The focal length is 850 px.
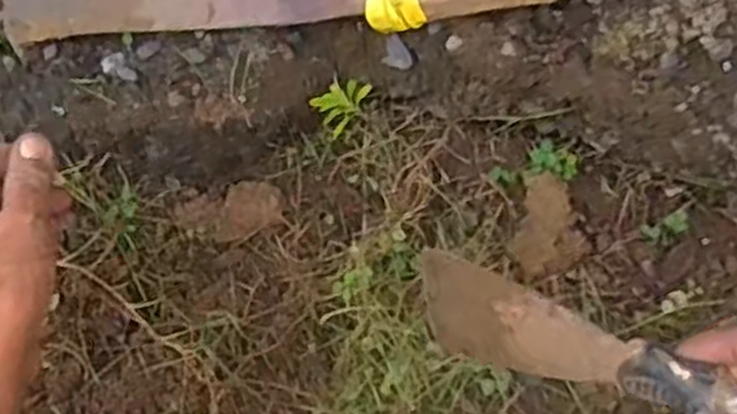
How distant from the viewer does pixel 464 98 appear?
17.81 inches

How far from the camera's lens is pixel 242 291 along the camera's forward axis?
19.68 inches

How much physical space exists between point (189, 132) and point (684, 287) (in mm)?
298

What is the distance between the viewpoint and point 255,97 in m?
0.465

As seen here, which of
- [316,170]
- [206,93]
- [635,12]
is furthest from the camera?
[316,170]

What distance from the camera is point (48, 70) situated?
1.550 ft

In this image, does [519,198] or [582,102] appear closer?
[582,102]

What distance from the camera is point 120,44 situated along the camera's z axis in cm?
47.5

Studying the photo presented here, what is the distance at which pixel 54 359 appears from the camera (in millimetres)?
478

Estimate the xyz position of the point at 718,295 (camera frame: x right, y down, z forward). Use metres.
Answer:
(0.200, 0.050, 0.511)

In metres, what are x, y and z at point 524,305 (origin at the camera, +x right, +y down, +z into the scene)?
(0.068, 0.043, 0.383)

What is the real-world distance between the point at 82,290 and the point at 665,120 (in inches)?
13.03

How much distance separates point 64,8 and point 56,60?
0.031m

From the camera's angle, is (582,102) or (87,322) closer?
(582,102)

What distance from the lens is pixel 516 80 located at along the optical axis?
1.340 feet

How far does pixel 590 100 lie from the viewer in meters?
0.403

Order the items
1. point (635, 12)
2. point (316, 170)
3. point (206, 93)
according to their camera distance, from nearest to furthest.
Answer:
point (635, 12) < point (206, 93) < point (316, 170)

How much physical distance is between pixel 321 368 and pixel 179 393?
8.3 cm

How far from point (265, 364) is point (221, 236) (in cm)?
7.9

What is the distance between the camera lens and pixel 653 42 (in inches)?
15.76

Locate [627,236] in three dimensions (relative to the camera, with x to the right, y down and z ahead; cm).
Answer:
(14.9, 1.6, 50.9)

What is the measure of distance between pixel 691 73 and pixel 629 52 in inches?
1.16
